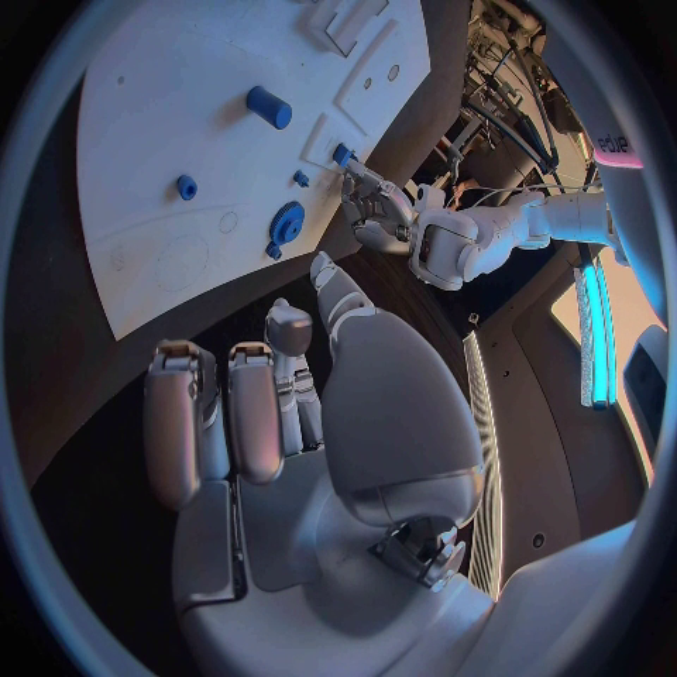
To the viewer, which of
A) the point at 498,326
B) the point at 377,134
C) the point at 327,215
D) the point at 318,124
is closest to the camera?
the point at 318,124

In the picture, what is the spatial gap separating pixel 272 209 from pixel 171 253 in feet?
0.44

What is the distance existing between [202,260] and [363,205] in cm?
25.3

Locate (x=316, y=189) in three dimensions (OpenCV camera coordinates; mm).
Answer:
(-26, -185, 266)

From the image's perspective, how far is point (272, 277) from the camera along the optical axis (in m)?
0.38

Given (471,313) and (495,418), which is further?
(471,313)

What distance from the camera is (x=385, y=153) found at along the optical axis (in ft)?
1.08

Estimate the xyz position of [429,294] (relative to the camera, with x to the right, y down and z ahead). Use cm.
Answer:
(121.9, -43.5, 222.5)

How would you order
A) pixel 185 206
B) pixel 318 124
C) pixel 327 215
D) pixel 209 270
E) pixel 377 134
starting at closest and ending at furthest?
pixel 185 206 → pixel 318 124 → pixel 209 270 → pixel 377 134 → pixel 327 215

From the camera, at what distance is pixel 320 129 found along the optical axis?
0.17 meters

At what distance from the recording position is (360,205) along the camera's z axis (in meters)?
0.29

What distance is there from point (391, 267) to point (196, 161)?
1.90 metres

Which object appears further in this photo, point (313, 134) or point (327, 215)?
point (327, 215)

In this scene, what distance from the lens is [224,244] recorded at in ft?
0.66

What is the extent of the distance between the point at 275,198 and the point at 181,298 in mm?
157

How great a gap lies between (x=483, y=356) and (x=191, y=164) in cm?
302.6

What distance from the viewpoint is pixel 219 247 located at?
19.6cm

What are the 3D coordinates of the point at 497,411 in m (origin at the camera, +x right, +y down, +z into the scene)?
(1.799, 0.655, 1.581)

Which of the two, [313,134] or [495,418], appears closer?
[313,134]

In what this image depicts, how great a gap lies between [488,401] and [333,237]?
2.34m

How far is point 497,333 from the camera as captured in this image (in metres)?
2.12

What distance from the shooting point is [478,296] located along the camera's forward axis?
7.543ft

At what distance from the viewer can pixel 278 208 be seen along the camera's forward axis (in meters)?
0.23
